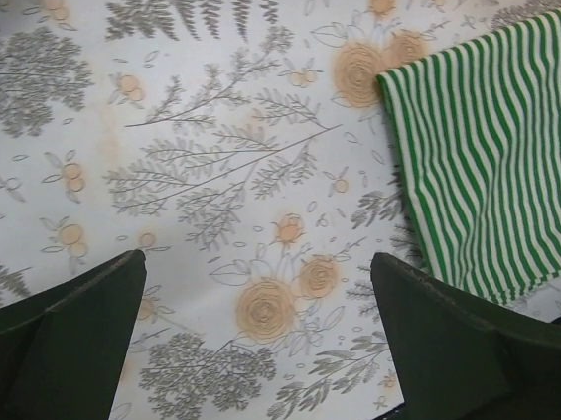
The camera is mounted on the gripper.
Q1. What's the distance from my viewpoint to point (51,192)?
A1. 21.4 cm.

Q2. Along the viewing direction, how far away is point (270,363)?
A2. 25.6 cm.

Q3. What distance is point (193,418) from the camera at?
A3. 24.1 cm.

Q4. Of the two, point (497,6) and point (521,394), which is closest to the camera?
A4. Point (521,394).

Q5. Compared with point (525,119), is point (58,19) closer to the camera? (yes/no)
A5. Yes.

